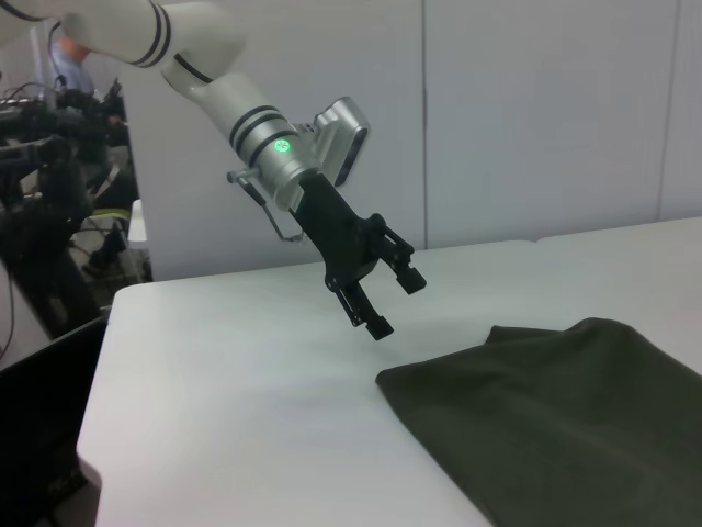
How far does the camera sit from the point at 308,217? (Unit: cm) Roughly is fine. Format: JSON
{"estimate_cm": 55}
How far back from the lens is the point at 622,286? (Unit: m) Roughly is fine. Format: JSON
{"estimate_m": 0.81}
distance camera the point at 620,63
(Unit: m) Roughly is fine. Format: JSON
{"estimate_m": 0.97}
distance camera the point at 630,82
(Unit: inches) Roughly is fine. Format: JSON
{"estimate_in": 39}
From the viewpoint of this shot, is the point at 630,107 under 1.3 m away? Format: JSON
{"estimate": true}
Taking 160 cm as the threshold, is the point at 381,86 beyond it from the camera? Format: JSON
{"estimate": false}
